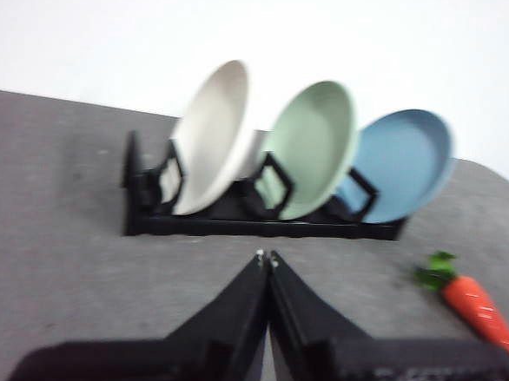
Say whether the arm needs to shift left or right to align with the carrot at pixel (x=478, y=310). Tell me briefly.
Pretty sure it's right.
wrist camera vertical offset from the gripper's centerline to the carrot at pixel (x=478, y=310)
Tell me briefly.
Jog 9.2 inches down.
how far till the fingertips are even with the carrot at pixel (x=478, y=310)
Tell me briefly.
Roughly 11.2 inches.
